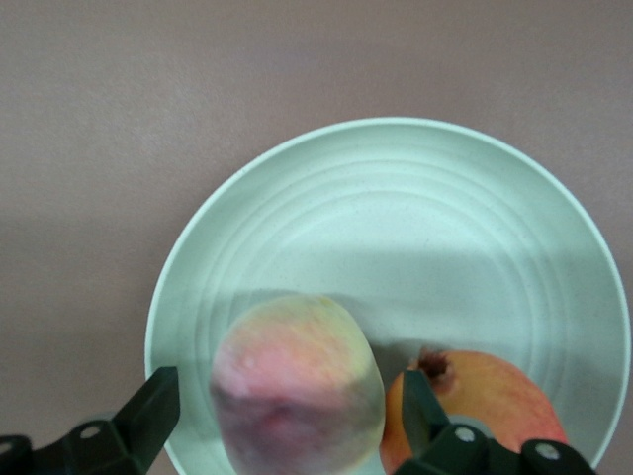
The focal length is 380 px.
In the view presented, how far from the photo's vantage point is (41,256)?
198mm

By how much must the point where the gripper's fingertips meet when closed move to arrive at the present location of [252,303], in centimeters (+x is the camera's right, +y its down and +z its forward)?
(-2.3, -2.7, 3.2)

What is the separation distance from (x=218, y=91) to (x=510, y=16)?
0.493ft

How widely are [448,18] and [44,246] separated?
0.236 meters

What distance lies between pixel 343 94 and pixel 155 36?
0.097m

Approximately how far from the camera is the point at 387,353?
0.660 feet

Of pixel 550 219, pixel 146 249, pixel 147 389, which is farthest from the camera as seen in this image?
pixel 146 249

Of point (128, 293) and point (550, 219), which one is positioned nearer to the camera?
point (550, 219)

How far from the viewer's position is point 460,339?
0.660 ft

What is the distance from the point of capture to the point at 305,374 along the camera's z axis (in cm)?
13.8

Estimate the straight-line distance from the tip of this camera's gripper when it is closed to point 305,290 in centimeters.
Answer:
4.7

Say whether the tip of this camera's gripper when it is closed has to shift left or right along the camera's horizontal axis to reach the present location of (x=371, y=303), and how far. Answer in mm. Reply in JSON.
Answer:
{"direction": "right", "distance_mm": 38}

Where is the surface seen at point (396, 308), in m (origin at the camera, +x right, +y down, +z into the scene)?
(0.040, 0.036, 0.199)

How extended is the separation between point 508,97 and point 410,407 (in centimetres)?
15.7

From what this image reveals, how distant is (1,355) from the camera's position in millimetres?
203

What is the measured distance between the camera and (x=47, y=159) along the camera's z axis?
0.192m

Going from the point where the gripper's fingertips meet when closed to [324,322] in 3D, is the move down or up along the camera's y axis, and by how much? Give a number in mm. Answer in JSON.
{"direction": "up", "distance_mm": 27}

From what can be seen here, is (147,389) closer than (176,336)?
Yes

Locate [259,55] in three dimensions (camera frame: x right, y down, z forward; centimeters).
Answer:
(-2.9, -9.1, 18.8)

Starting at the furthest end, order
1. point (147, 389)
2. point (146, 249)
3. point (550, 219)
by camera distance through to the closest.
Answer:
point (146, 249), point (550, 219), point (147, 389)

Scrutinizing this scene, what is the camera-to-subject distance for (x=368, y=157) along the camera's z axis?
7.08 inches

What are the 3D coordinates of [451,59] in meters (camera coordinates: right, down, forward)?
(0.066, -0.090, 0.190)

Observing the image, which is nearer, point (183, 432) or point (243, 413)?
point (243, 413)

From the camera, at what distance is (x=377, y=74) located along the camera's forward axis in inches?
7.49

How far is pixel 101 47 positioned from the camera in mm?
187

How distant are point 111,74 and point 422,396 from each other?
0.201m

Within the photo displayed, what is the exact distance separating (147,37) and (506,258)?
211 mm
